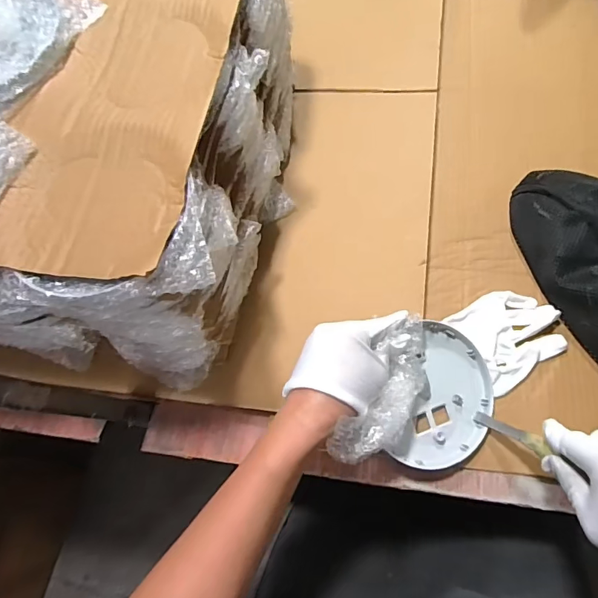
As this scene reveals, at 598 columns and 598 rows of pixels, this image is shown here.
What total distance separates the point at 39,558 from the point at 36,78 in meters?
1.080

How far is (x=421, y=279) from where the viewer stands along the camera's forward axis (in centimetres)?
46.8

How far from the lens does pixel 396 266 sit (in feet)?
1.576

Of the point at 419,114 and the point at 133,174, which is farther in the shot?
the point at 419,114

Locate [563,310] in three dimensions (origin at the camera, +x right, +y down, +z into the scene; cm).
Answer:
(28.8, 1.2, 43.9)

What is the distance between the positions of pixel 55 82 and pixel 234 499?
0.361 m

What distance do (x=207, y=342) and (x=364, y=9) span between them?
53.3 cm

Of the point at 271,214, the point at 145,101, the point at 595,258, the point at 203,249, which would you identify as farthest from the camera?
the point at 271,214

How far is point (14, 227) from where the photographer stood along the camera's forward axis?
1.121 ft

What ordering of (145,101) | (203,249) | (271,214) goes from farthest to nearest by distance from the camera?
(271,214)
(145,101)
(203,249)

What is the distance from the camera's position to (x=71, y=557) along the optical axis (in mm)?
1103

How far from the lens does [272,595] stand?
490 mm

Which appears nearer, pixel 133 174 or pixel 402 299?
pixel 133 174

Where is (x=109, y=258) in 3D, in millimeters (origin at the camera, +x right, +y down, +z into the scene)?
(-129, -31, 324)

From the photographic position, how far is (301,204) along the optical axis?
532mm

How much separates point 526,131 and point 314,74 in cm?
30.1

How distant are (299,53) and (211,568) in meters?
0.598

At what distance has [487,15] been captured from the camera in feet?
1.914

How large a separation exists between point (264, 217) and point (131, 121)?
19.8 cm

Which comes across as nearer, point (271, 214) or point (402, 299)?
point (402, 299)

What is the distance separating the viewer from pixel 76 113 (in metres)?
0.364

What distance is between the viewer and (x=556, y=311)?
431mm

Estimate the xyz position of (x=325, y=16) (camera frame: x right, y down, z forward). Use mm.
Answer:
(42, -422, 606)
